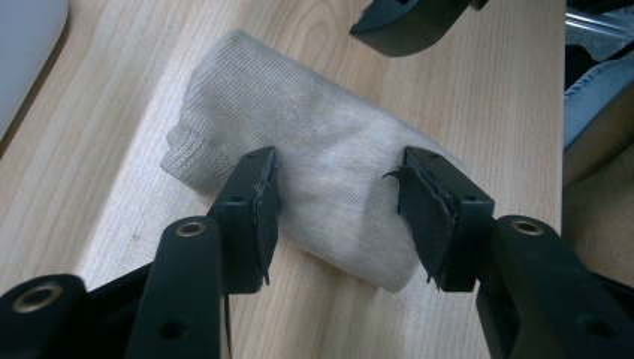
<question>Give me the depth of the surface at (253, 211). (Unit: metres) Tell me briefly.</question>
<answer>The camera is 0.072 m from the surface at (253, 211).</answer>
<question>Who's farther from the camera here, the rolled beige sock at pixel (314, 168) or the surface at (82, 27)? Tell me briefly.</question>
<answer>The surface at (82, 27) is further away.</answer>
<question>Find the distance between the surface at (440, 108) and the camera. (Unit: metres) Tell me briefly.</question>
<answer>0.141 m, roughly.</answer>
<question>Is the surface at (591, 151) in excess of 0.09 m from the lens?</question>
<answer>Yep</answer>
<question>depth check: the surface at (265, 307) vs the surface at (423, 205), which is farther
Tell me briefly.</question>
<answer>The surface at (265, 307), I'd say.</answer>
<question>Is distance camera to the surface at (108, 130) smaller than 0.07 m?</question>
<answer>Nope</answer>
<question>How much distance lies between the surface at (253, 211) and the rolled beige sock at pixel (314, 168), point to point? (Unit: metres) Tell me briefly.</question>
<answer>Approximately 0.033 m.</answer>
